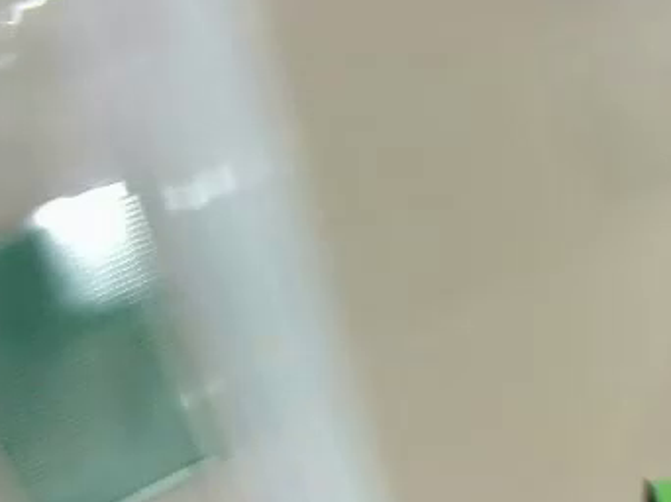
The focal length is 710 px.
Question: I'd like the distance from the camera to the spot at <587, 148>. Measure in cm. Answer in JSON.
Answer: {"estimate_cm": 34.8}

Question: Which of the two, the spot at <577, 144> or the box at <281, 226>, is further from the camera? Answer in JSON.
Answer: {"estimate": "spot at <577, 144>"}

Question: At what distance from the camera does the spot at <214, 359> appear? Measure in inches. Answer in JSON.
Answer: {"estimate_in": 11.2}

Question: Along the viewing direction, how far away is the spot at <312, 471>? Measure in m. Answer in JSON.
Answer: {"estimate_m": 0.309}

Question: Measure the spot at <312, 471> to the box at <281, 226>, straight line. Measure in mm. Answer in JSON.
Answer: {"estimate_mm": 112}

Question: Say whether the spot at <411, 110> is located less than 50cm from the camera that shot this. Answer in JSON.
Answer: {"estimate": true}

